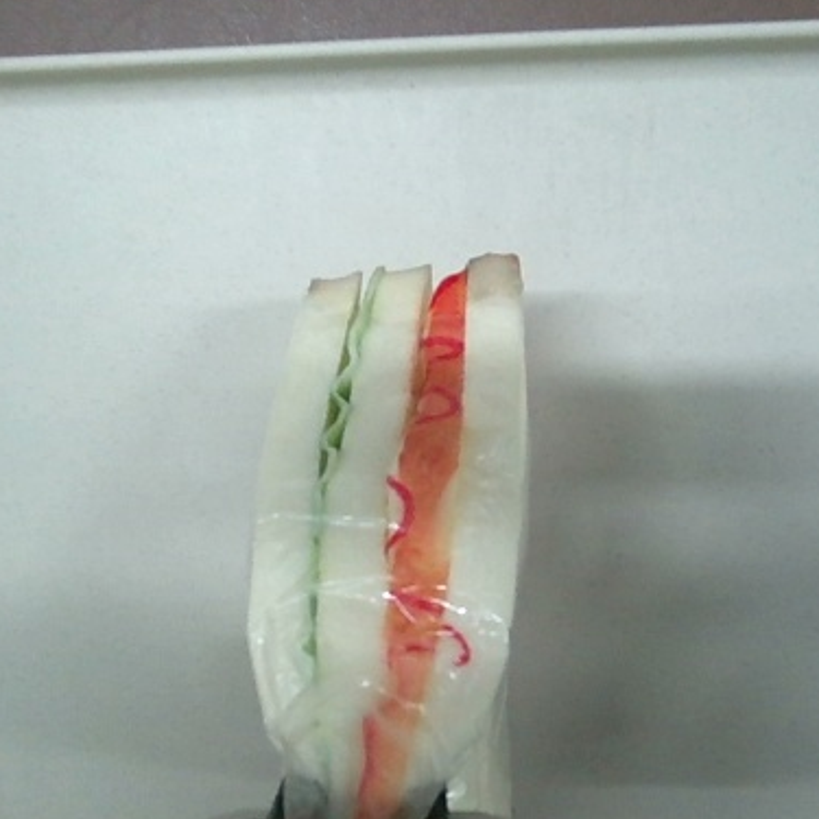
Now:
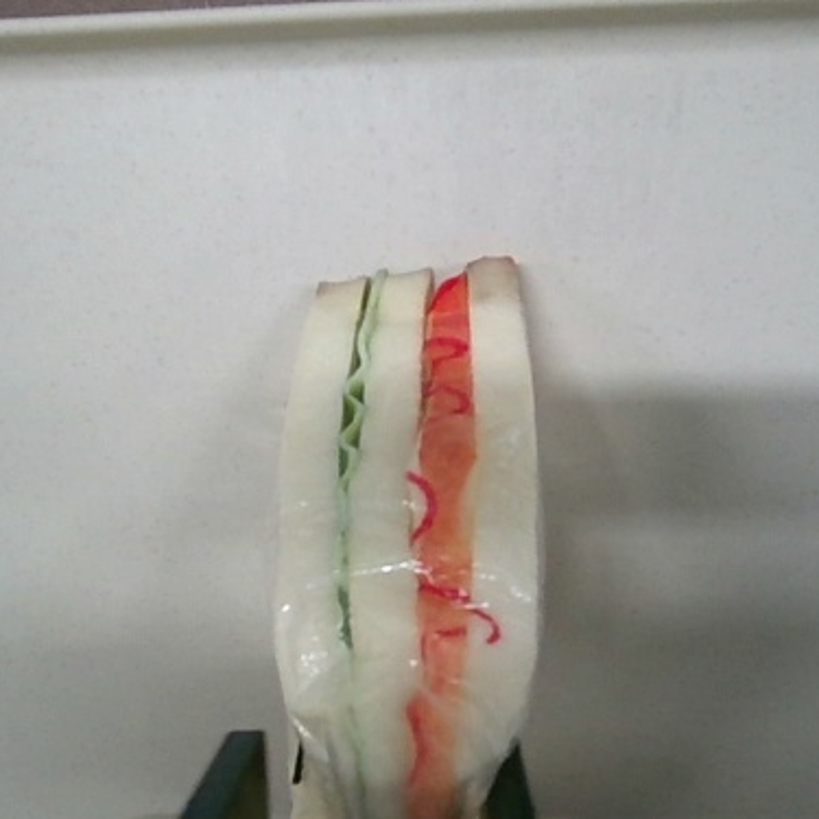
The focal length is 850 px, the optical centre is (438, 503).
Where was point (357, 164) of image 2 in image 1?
[379, 175]
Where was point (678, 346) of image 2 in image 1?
[654, 327]
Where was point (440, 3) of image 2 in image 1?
[450, 38]
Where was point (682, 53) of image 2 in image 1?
[654, 80]
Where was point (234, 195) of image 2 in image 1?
[273, 202]
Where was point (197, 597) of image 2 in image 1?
[240, 553]
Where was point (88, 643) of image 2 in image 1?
[142, 597]
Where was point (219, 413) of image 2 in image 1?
[259, 392]
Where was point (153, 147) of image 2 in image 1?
[202, 161]
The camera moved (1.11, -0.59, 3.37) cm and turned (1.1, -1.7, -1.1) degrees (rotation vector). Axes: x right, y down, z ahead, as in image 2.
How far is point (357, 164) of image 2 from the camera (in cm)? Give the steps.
Same point in image 1: (379, 175)
Lens distortion: small
With the camera's turn undone = (379, 175) rotated by (-1.1, 1.7, 1.1) degrees = (411, 193)
Shift in x = 411 − 357 = 54 px
Pixels from centre = 411 − 438 = -27 px
Depth = (focal length × move right − pixels from centre × move ahead) / shift = (850 × 1.11 − (-27) × 3.37) / 54 = (943.5 − (-90.99)) / 54 = 1034.49 / 54 = 19.2 cm
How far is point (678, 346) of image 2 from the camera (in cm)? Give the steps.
Same point in image 1: (654, 327)
Lens distortion: small
With the camera's turn undone = (654, 327) rotated by (-1.1, 1.7, 1.1) degrees = (683, 347)
Shift in x = 683 − 678 = 5 px, too small to triangulate
Estimated depth ≈ 19.5 cm
